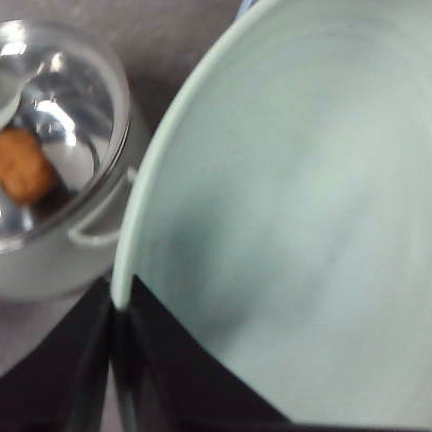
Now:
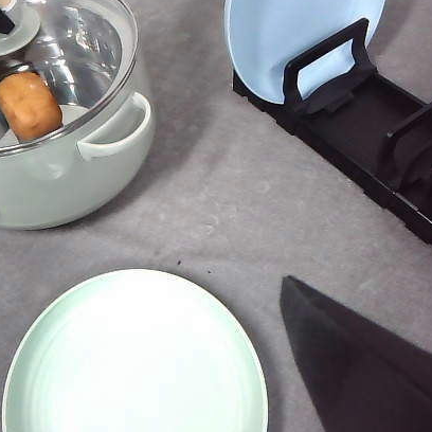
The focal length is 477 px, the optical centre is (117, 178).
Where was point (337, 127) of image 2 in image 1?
hidden
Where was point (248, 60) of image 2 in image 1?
hidden
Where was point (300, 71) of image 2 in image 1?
hidden
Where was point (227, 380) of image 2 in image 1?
out of view
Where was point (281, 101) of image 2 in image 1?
hidden
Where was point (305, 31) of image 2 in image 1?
hidden
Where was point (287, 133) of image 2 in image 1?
hidden
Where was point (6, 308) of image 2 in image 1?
hidden
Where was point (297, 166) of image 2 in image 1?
hidden
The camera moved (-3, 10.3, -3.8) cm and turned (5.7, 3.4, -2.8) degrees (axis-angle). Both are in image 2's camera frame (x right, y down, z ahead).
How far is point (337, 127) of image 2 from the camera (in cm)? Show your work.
Same point in image 1: hidden, so can't triangulate
Estimated depth ≈ 49.6 cm
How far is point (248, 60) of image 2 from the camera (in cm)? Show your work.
Same point in image 1: hidden, so can't triangulate
Estimated depth ≈ 47.8 cm
